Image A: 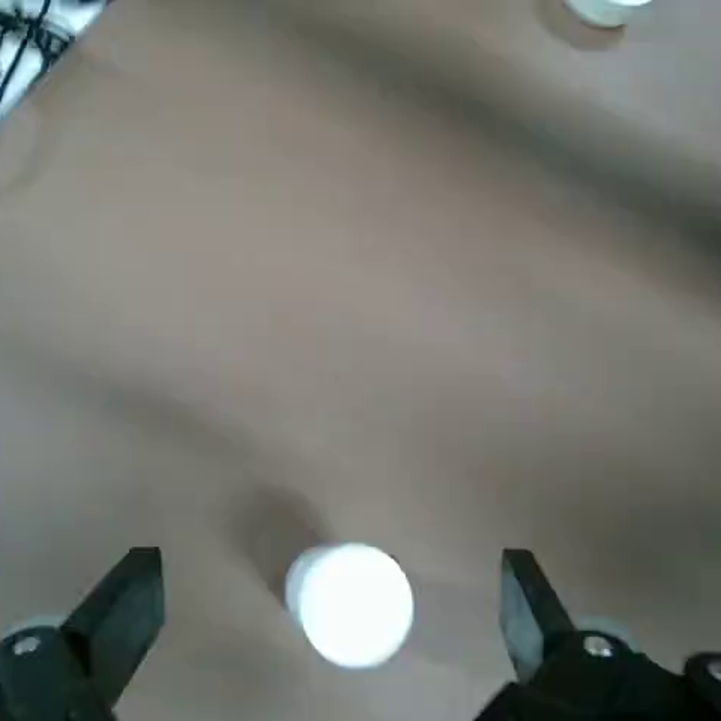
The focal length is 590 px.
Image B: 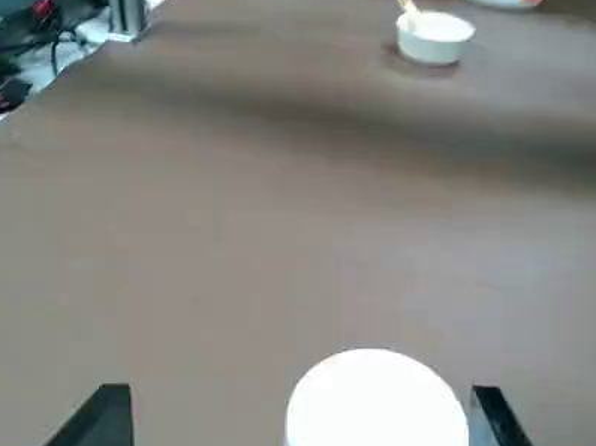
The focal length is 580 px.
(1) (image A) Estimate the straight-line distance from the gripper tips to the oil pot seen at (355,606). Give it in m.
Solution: 0.152 m
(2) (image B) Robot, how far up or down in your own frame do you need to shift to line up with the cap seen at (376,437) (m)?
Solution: 0.024 m down
